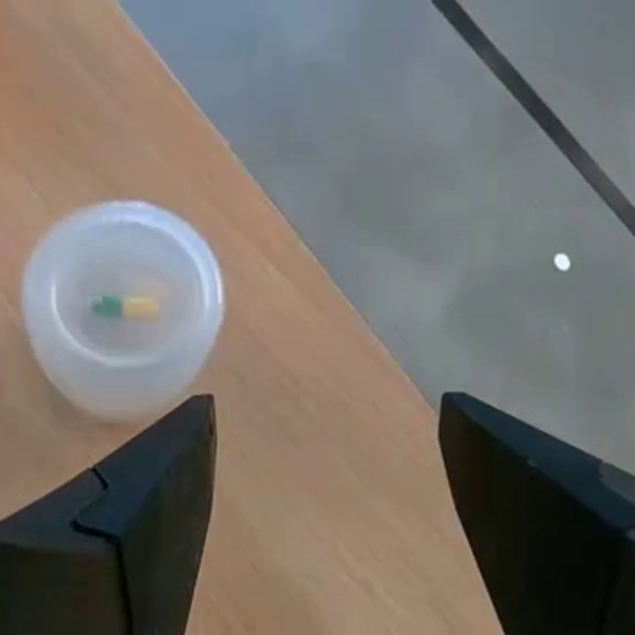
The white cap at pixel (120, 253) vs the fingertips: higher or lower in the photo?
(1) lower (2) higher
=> (2)
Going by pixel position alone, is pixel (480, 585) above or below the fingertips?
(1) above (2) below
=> (2)
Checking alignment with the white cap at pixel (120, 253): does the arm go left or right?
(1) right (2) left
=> (2)
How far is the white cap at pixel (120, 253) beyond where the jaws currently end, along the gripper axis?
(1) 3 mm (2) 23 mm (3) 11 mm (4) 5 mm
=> (2)
